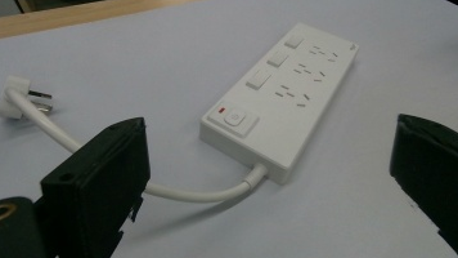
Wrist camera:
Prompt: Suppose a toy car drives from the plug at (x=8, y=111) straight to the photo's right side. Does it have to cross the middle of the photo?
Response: yes

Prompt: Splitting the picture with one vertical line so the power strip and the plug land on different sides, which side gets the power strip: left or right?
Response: right

